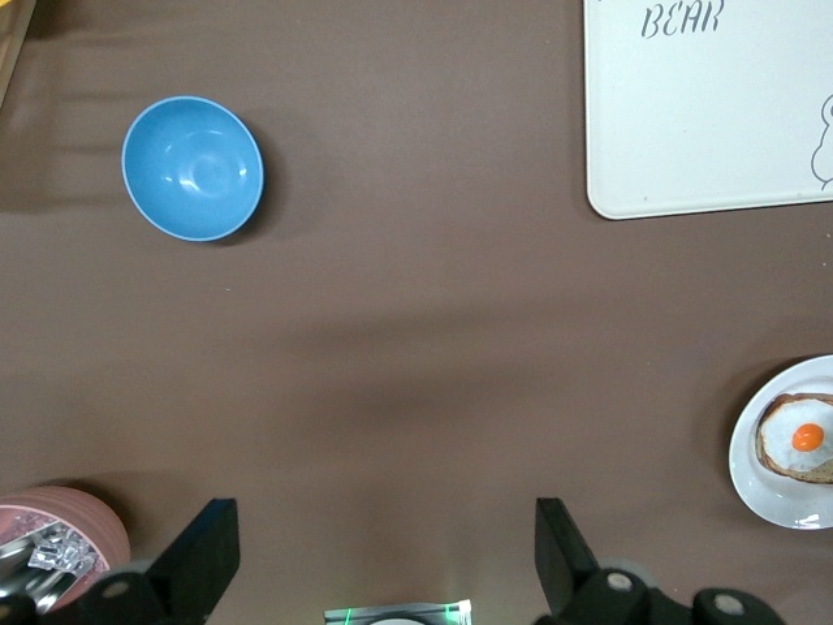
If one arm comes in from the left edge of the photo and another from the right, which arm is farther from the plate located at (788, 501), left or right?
left
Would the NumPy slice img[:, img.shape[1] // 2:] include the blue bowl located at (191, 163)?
no
